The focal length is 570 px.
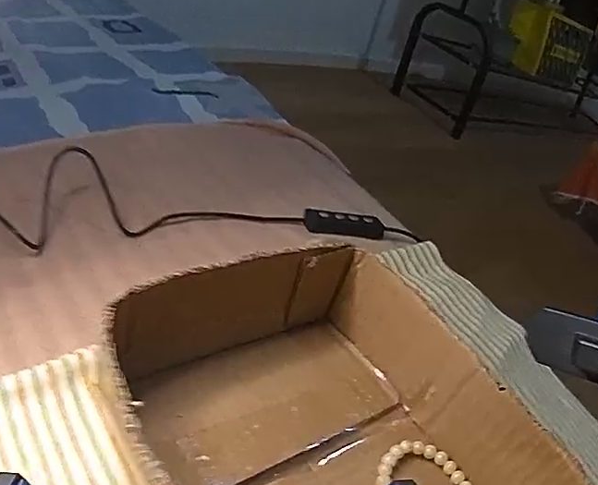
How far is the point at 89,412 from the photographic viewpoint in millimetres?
268

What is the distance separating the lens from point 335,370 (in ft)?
1.09

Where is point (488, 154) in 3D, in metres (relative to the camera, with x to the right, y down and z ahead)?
(0.619, -0.298, 1.779)

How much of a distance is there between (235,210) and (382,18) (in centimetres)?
183.8

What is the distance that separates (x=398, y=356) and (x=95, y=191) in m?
0.27

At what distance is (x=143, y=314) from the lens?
0.879ft

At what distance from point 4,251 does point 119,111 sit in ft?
0.92

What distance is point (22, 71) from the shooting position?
2.117 feet

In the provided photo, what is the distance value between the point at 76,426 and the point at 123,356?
4.4cm

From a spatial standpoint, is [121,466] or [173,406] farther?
[173,406]

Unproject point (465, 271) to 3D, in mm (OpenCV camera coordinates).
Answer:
(346, 50, 1153)

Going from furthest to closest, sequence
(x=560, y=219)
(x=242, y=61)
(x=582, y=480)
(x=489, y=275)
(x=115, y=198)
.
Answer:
(x=242, y=61), (x=560, y=219), (x=489, y=275), (x=115, y=198), (x=582, y=480)

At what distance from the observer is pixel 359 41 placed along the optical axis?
2.07 metres

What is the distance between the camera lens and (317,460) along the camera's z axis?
27.9 cm

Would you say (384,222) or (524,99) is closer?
(384,222)

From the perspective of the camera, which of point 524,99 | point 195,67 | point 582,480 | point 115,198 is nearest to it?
point 582,480

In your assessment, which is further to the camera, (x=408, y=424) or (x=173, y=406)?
(x=408, y=424)

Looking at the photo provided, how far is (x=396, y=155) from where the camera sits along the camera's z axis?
1.52m

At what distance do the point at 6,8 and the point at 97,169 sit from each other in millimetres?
674

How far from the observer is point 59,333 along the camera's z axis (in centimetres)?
31.0

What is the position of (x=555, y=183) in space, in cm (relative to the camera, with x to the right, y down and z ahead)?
(86.7, -22.4, 178.1)

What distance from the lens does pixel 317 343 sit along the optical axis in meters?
0.35

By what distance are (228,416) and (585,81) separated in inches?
105.67
